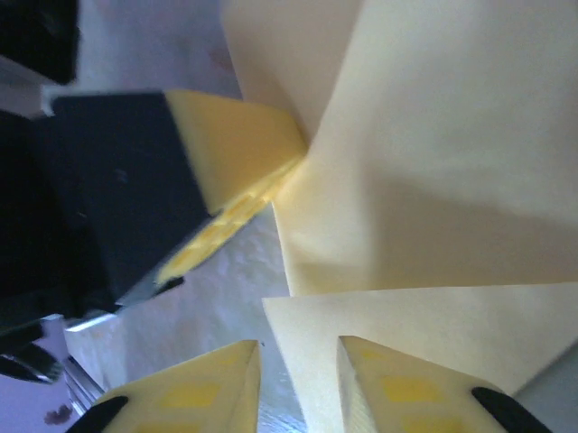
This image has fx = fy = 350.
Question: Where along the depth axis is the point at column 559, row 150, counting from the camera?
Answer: 70 millimeters

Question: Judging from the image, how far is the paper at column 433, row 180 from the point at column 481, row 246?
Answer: 20 millimeters

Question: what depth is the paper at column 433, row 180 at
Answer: 89 millimeters

